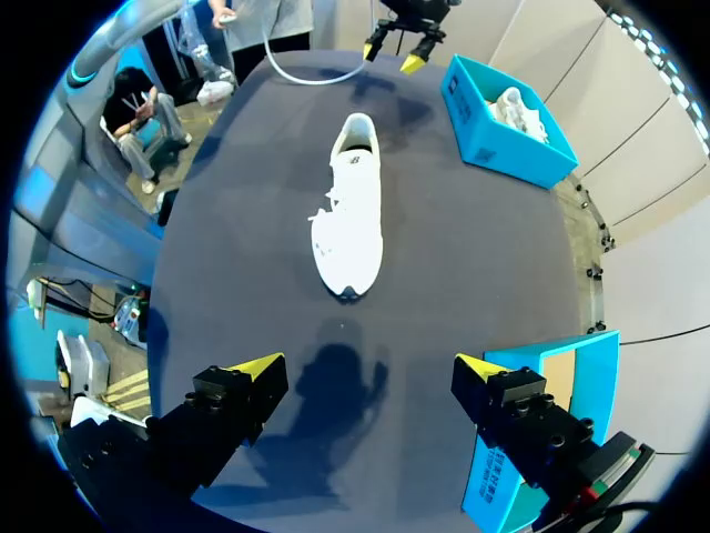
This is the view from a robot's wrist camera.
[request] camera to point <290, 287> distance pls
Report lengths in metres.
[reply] 0.354 metres
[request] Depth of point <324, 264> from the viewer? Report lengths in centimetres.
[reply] 32.1 centimetres
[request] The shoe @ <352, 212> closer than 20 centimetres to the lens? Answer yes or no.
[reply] No
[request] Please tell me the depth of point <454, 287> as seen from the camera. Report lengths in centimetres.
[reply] 38.6 centimetres
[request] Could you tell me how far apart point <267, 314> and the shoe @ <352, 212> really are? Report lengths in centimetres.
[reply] 20.3 centimetres
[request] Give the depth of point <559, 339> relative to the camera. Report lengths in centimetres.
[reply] 38.7 centimetres
